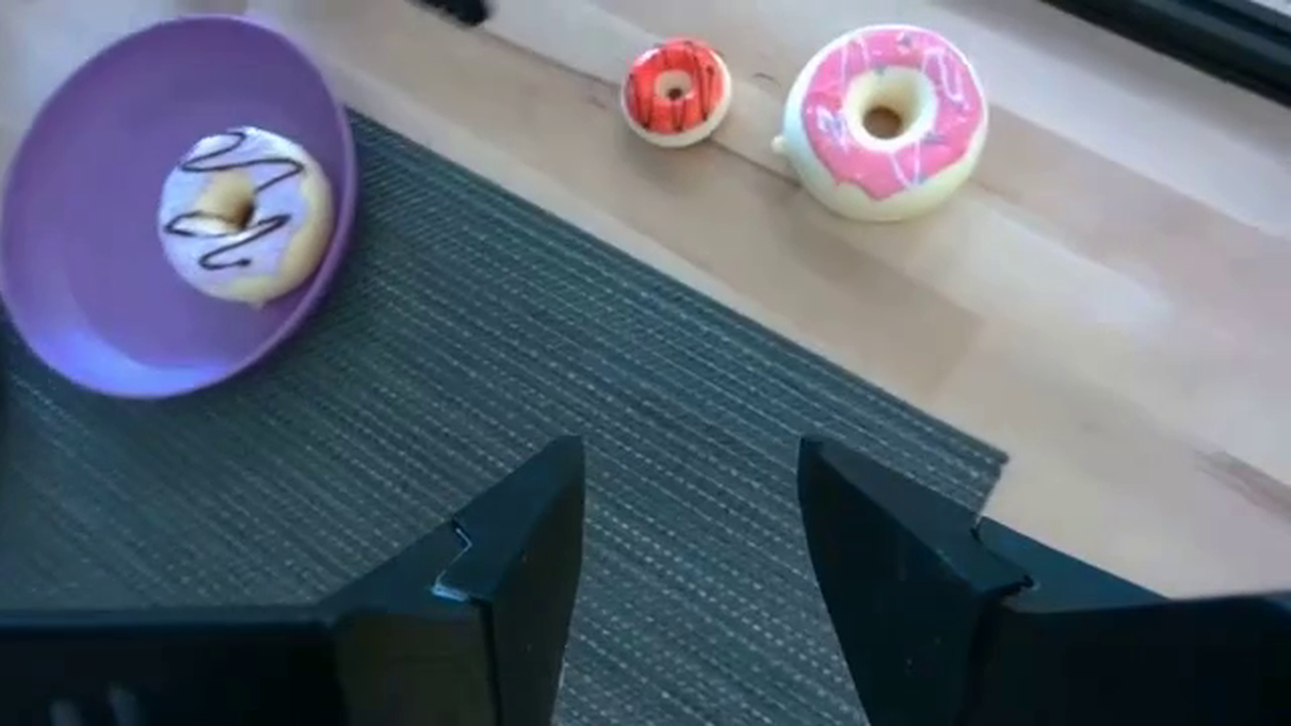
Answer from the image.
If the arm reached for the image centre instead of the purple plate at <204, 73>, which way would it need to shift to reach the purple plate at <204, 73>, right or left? Left.
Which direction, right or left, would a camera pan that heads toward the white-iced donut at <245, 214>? Left.
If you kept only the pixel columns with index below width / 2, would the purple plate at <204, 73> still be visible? Yes.
